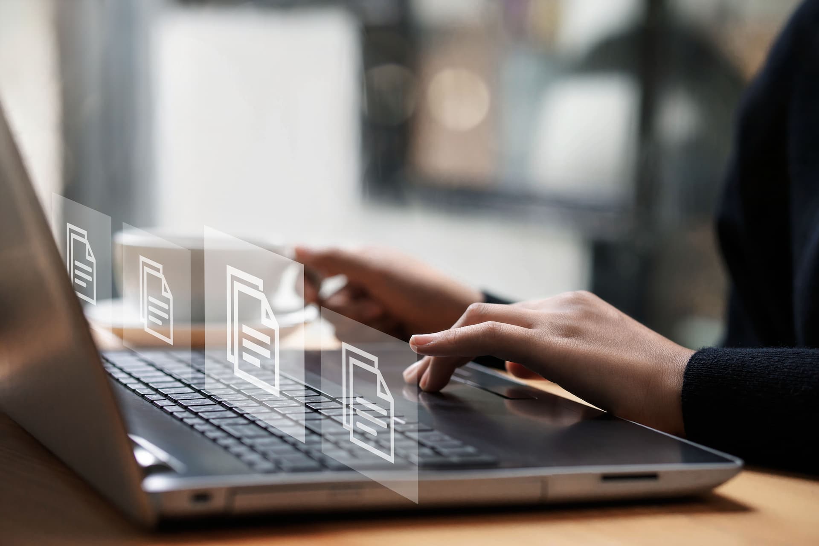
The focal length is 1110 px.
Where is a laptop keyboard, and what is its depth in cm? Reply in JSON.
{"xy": [276, 417], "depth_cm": 49.5}
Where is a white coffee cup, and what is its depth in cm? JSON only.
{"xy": [193, 269], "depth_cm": 74.0}
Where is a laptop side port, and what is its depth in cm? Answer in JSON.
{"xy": [630, 477], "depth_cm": 47.1}
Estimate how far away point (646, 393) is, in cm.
55.9
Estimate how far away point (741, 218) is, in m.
0.89
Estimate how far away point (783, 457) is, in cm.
53.2
